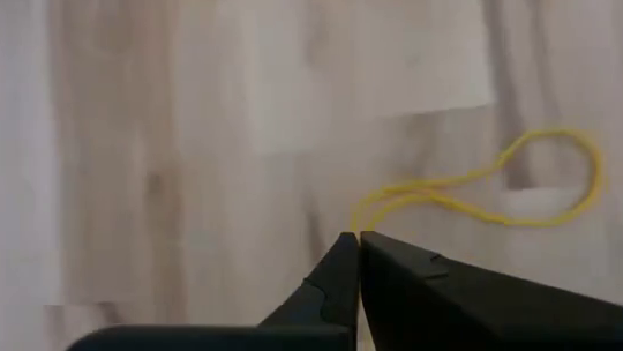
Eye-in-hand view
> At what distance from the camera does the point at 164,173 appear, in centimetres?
14.5
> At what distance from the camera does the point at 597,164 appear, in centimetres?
12.5
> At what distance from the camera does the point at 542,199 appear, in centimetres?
12.7
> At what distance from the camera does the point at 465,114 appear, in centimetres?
13.2
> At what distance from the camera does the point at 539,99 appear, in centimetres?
12.9
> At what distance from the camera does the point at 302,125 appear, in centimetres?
14.0
